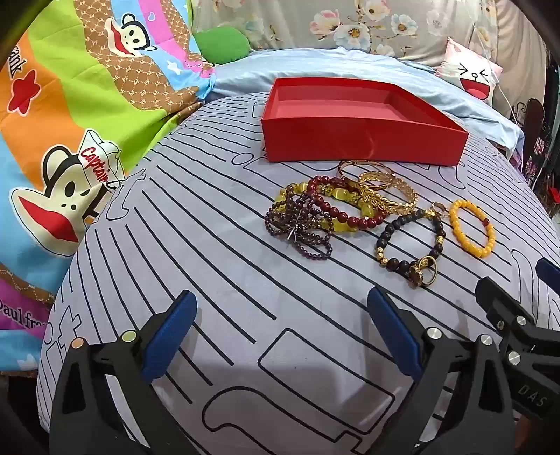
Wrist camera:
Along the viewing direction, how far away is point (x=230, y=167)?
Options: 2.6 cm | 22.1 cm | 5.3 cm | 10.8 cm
22.1 cm

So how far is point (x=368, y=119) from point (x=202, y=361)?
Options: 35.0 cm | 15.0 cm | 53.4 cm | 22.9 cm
22.9 cm

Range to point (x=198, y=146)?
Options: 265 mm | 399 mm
265 mm

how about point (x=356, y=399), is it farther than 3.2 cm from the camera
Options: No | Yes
Yes

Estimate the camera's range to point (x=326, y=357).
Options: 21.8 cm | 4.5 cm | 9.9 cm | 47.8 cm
9.9 cm

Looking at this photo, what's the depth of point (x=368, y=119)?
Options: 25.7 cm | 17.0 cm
17.0 cm

